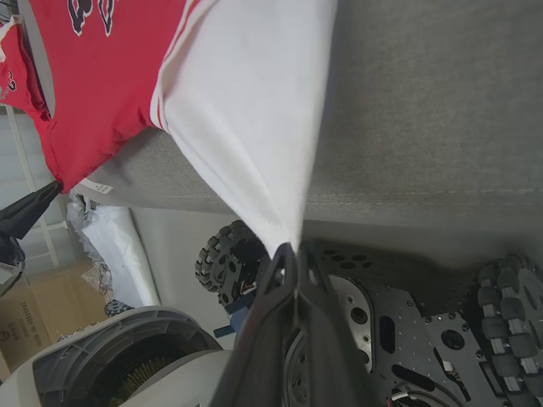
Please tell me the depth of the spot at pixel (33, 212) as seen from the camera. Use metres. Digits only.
0.355
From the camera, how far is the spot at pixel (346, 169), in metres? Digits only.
0.124
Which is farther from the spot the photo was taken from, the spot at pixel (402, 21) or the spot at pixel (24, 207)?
spot at pixel (24, 207)
